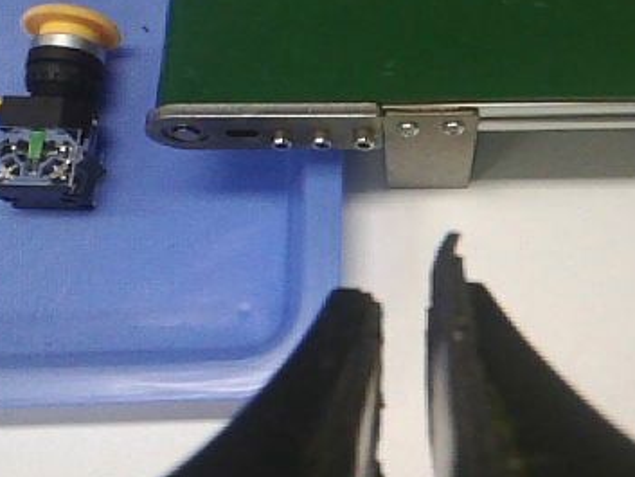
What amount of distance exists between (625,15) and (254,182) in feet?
0.53

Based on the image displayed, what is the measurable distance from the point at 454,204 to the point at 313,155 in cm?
6.2

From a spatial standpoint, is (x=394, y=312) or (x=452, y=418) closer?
(x=452, y=418)

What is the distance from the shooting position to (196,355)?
343 mm

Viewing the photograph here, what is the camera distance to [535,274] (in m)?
0.35

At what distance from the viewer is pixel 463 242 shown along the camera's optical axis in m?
0.35

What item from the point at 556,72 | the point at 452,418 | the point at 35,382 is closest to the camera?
the point at 452,418

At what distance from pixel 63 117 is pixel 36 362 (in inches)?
3.63

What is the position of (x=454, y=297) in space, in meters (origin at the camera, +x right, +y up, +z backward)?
(0.017, -0.007, -0.107)

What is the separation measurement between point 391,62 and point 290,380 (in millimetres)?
226

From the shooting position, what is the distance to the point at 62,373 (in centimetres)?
33.2

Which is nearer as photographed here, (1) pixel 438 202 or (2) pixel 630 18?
(2) pixel 630 18

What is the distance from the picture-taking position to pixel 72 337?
35.7cm

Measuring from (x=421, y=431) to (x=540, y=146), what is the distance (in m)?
0.12

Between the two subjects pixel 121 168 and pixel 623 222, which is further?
pixel 121 168

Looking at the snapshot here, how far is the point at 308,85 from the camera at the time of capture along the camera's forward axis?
30.3cm

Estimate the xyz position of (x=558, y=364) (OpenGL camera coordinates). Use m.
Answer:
(0.092, -0.048, -0.336)

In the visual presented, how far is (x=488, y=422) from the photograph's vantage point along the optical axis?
80 mm

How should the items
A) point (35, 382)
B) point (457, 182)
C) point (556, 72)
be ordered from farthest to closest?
point (457, 182), point (35, 382), point (556, 72)

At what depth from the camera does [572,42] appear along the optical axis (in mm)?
298

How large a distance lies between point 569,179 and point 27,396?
8.67 inches

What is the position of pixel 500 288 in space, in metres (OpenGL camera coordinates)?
(0.072, -0.020, -0.347)

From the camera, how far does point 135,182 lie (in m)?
0.37
